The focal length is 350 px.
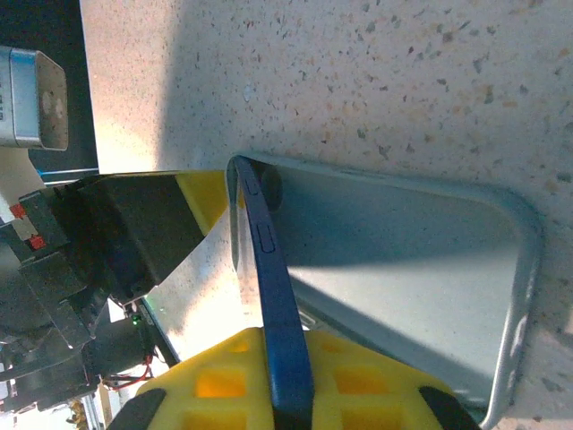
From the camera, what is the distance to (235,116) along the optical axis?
198 mm

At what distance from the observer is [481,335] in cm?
10.4

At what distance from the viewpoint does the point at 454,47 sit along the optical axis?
9.7cm

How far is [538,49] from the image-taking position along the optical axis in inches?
3.22

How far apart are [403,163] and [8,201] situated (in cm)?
15.9

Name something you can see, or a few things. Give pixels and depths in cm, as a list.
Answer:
- pale grey-blue phone case (403, 260): 12.2 cm
- blue phone (278, 305): 8.0 cm

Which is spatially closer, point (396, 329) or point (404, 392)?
point (404, 392)

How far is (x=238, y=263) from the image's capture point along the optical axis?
0.717 ft

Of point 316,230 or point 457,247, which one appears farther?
point 316,230

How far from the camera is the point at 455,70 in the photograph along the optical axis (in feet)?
0.321

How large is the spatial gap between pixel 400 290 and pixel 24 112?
17.2 centimetres

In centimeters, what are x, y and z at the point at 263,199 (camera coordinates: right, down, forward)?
(-0.9, -0.7, 13.1)

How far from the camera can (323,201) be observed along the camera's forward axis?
0.491 ft

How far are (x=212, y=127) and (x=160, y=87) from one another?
9.8cm

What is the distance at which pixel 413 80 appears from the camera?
0.108m

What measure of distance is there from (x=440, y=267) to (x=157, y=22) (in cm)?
27.4

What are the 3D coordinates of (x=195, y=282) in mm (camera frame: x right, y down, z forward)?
(-77, 54, 294)

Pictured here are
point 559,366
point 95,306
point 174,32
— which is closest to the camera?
point 559,366
